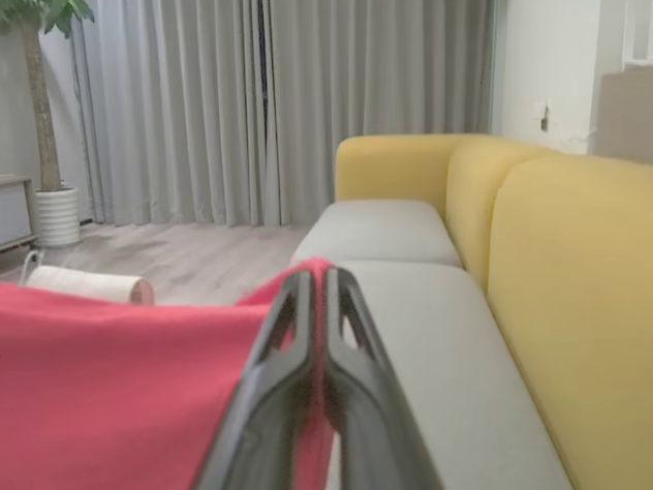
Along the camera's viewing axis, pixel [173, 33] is 11.8 feet out.
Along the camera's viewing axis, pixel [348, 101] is 11.6 feet out.
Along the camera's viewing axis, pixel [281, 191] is 12.3 feet out.
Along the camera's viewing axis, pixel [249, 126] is 12.1 feet out.
